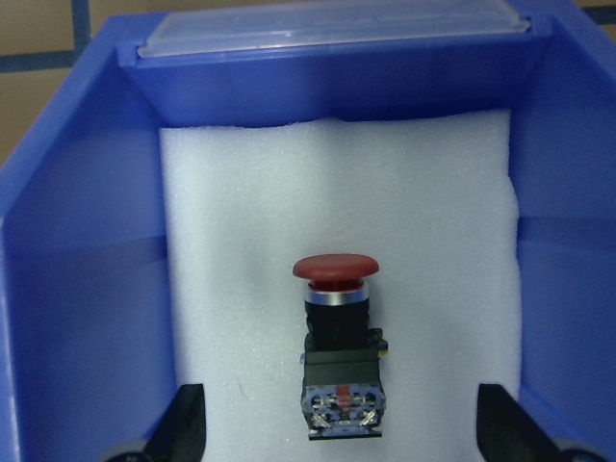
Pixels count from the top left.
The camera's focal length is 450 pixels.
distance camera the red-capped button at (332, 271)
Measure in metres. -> 0.185
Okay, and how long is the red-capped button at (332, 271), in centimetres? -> 3.6
